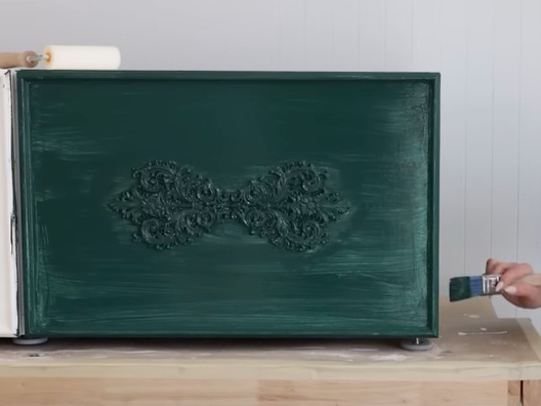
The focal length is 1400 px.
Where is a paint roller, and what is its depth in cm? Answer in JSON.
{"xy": [61, 57], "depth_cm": 201.5}
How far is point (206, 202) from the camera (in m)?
1.965
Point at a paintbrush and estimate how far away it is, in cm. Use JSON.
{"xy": [491, 284], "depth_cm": 200.3}
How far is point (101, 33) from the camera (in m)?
2.502
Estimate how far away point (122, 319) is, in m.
1.994
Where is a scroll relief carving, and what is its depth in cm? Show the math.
Position in the image: (252, 206)
Edge pixels: (109, 204), (348, 208)
Span in pixels = sqrt((348 - 109)^2 + (208 - 204)^2) = 239 px
Real span ≈ 33.6 cm
Depth = focal length * real span / span in pixels = 1400 * 33.6 / 239 = 196.8 cm
